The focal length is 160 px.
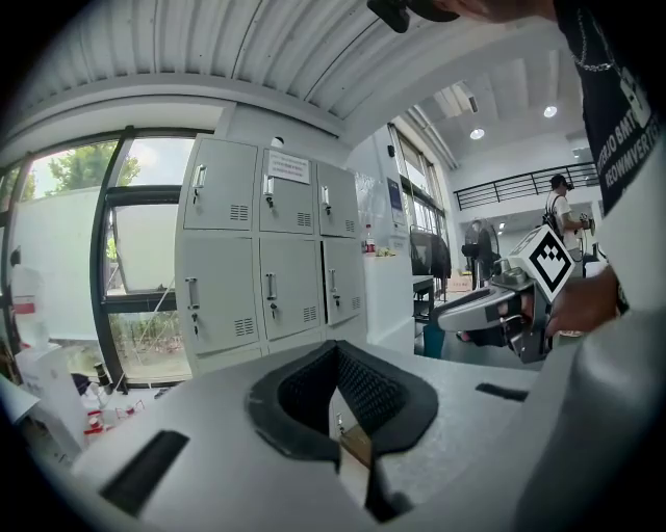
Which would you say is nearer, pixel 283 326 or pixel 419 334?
pixel 283 326

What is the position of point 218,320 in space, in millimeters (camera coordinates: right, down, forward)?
(-423, 202, 479)

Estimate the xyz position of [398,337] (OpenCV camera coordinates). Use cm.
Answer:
(44.6, 50.6, 100.3)

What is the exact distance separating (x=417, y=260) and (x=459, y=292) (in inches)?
99.49

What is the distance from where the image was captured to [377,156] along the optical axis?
1929 millimetres

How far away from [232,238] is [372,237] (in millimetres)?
843

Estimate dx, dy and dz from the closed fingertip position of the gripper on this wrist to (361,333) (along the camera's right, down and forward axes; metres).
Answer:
(0.157, 0.359, 0.794)

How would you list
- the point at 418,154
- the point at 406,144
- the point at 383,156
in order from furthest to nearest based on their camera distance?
the point at 418,154 > the point at 406,144 > the point at 383,156

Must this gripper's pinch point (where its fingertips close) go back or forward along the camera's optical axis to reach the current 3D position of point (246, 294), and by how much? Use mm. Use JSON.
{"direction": "forward", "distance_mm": 447}

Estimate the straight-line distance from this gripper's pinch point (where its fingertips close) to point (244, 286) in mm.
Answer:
570

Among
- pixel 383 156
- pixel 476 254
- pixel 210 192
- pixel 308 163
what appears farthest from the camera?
pixel 383 156

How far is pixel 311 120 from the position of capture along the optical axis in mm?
1236

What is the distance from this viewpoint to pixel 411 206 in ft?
9.678

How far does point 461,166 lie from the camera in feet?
14.769

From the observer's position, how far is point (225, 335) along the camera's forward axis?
490 millimetres

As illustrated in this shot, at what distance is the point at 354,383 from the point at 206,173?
2.599ft

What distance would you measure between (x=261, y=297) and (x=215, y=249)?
25.4 cm

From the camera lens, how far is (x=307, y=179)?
2.467ft

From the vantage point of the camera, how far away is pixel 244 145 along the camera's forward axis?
56.0cm

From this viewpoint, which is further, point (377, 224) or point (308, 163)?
point (377, 224)

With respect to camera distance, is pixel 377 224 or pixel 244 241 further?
pixel 377 224

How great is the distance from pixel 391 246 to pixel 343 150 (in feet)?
4.268

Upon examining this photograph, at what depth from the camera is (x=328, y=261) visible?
77.5 cm

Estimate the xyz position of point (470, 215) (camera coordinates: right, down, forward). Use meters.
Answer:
(4.936, -1.804, 4.506)

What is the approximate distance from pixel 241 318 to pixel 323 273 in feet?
1.357

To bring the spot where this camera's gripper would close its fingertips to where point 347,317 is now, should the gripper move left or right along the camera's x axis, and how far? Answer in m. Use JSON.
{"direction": "right", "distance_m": 0.061}

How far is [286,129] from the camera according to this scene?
1157 millimetres
